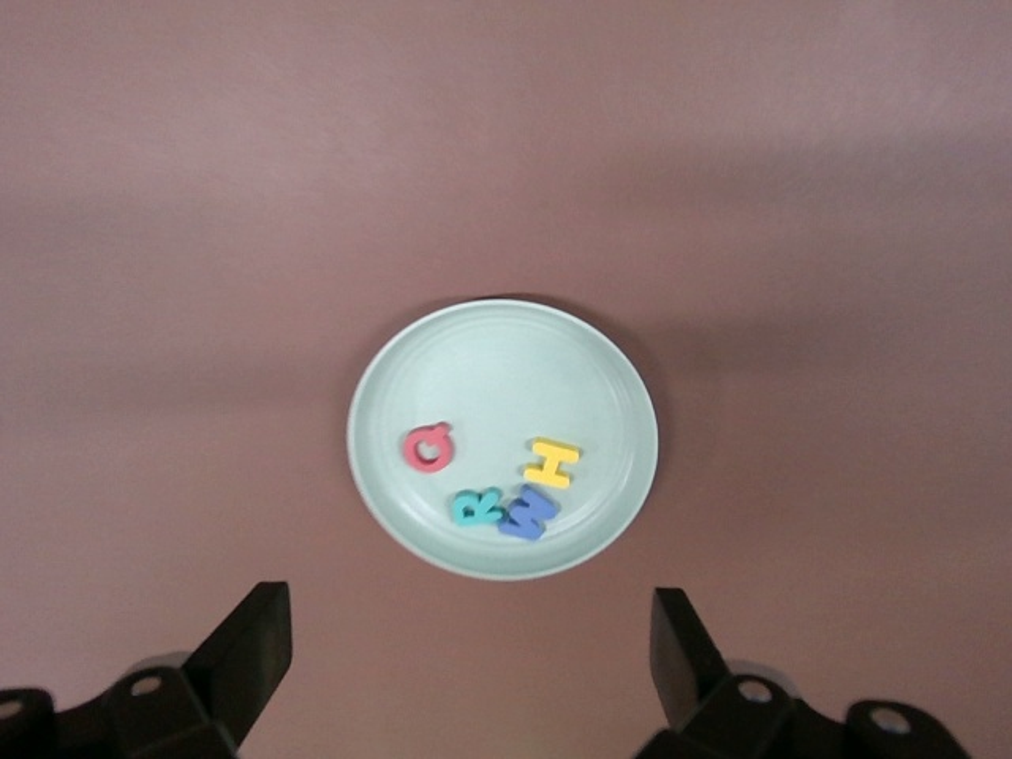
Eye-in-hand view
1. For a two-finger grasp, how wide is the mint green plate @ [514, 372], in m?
0.199 m
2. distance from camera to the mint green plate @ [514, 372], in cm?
40.1 cm
